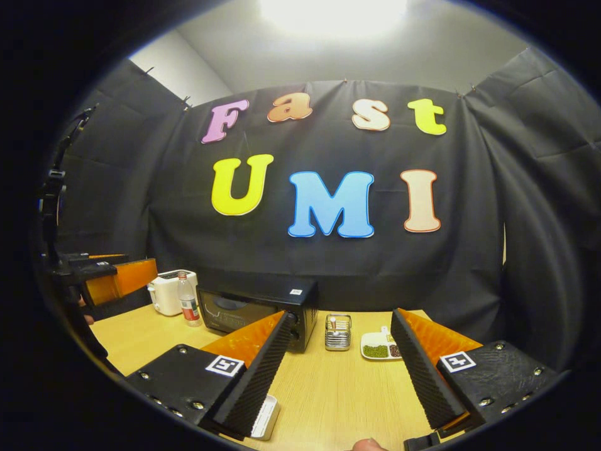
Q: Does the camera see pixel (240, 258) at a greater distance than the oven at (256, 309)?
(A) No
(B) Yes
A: (B)
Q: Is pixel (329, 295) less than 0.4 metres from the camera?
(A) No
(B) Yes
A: (A)
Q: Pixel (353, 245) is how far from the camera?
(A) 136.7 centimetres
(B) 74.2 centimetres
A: (B)
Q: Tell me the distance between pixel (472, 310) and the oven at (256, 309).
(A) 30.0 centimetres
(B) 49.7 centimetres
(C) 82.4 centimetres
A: (C)
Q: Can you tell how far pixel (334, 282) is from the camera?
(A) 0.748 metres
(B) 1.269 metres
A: (A)
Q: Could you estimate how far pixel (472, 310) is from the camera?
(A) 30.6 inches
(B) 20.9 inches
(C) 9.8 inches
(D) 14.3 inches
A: (B)
